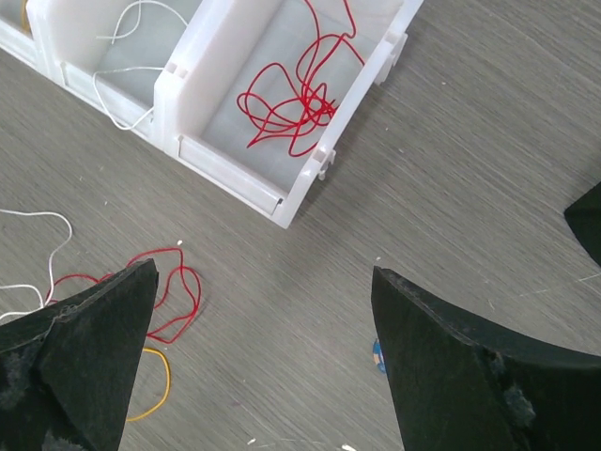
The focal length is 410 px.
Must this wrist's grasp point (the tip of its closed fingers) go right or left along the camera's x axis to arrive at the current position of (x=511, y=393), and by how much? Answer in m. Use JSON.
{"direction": "right", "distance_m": 0.048}

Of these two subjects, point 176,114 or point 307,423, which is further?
point 307,423

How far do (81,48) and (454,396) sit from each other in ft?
1.22

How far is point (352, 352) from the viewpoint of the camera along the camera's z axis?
346mm

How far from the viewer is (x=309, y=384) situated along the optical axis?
0.35 metres

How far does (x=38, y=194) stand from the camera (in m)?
0.37

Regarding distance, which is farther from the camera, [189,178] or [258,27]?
[189,178]

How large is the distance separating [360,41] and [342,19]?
0.03m

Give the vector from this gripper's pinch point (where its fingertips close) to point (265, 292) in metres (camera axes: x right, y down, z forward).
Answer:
(-0.017, 0.041, 0.204)

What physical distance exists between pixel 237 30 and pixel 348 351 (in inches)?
10.67

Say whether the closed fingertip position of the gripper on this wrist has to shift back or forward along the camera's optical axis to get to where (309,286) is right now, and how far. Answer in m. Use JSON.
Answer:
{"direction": "forward", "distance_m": 0.201}

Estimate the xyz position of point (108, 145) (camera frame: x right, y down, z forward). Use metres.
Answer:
(-0.179, -0.075, 0.364)

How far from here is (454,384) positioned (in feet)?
0.28

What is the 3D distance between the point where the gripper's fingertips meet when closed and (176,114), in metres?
0.19

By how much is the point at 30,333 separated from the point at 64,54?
316 mm

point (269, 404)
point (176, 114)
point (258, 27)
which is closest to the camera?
point (176, 114)

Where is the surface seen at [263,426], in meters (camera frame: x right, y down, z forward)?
(-0.033, 0.176, 0.352)

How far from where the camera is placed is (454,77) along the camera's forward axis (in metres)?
0.34

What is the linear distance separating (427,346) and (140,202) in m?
0.32

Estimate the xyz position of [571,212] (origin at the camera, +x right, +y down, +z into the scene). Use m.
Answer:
(0.209, -0.010, 0.329)

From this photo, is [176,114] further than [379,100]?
No

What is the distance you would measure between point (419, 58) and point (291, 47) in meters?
0.11

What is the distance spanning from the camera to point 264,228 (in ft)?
1.16

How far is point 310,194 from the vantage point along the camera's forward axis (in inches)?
13.77

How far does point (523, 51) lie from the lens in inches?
13.30

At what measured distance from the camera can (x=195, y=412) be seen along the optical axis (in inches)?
14.03

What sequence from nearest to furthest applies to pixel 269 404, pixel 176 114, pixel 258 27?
pixel 176 114 → pixel 258 27 → pixel 269 404
